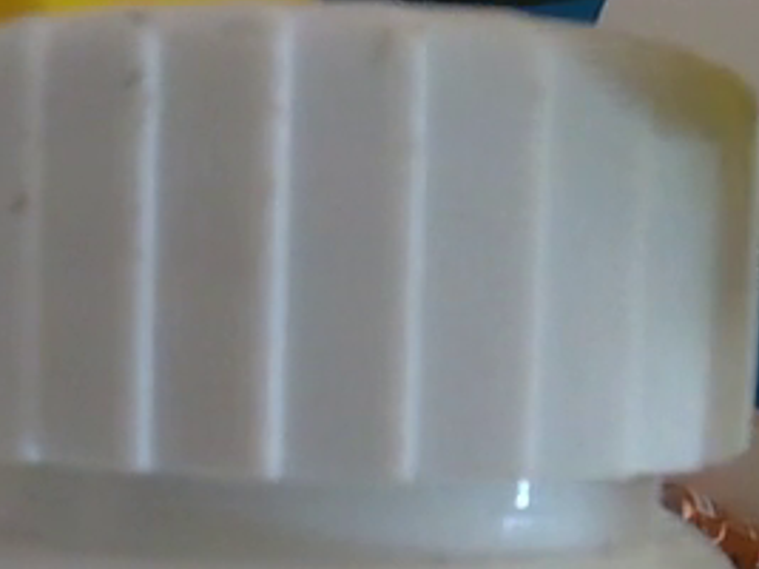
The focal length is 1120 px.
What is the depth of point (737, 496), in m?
0.718
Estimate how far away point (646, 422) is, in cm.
4.6
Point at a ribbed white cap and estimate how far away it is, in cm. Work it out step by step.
Location: (260, 243)
Opposite edges: (311, 4), (311, 482)
Apparent size = 482 - 4 = 478 px
Real size ≈ 1.8 cm
Depth = focal length · real size / apparent size = 1120 · 1.8 / 478 = 4.2 cm
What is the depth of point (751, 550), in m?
0.687
